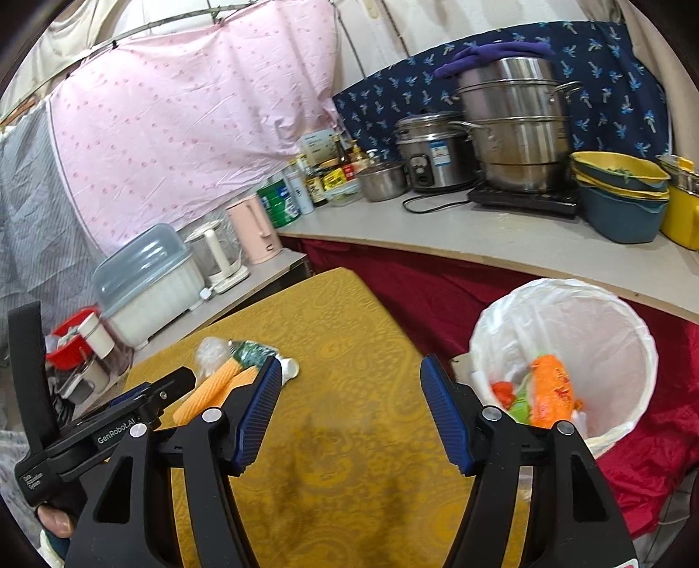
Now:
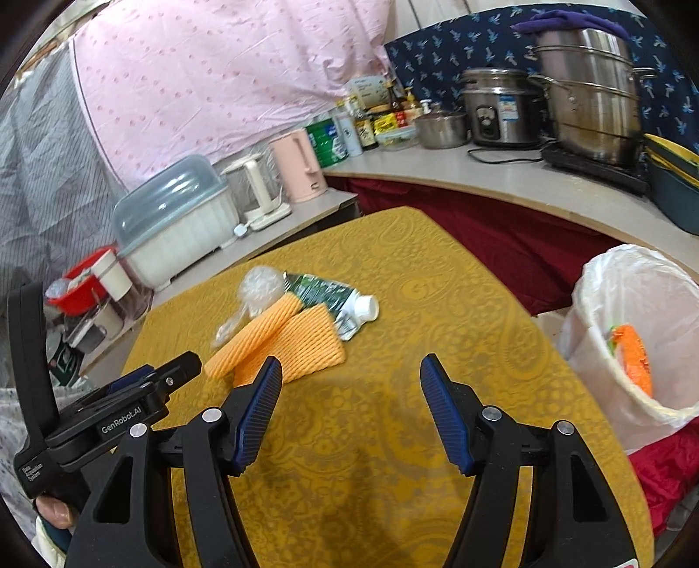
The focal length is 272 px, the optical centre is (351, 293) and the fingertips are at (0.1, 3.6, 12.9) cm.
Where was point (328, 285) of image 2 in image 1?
[263, 349]
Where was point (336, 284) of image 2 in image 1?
[269, 348]
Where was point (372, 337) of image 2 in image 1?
[293, 391]
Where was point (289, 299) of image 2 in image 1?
[231, 363]
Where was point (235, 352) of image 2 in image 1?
[198, 403]
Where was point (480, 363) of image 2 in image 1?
[370, 409]
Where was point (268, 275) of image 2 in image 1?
[216, 345]
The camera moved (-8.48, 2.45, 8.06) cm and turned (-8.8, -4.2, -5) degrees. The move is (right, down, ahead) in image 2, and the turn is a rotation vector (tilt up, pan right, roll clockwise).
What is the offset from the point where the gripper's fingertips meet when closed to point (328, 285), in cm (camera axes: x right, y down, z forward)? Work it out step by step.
Same point in image 1: (263, 349)
Lens distortion: too large to triangulate
Estimated depth ~ 35.3 cm
Right of the camera = (x - centre x) * depth / focal length = (328 - 351) * 35.3 / 272 = -3.0 cm
Down from the camera = (y - centre y) * depth / focal length = (285 - 293) * 35.3 / 272 = -1.0 cm
From the fingertips = (right, down, depth) - fingertips = (-3.0, -1.0, 35.3) - (0.1, 3.6, 12.9) = (-3.1, -4.6, 22.4) cm
Would the fingertips close on that exact spot? no
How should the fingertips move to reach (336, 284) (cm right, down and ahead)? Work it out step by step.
Same point in image 1: (269, 348)
Lens distortion: too large to triangulate
Estimated depth ~ 34.7 cm
Right of the camera = (x - centre x) * depth / focal length = (336 - 351) * 34.7 / 272 = -1.9 cm
Down from the camera = (y - centre y) * depth / focal length = (284 - 293) * 34.7 / 272 = -1.1 cm
From the fingertips = (right, down, depth) - fingertips = (-1.9, -1.1, 34.7) - (0.1, 3.6, 12.9) = (-2.0, -4.7, 21.8) cm
Would the fingertips close on that exact spot? no
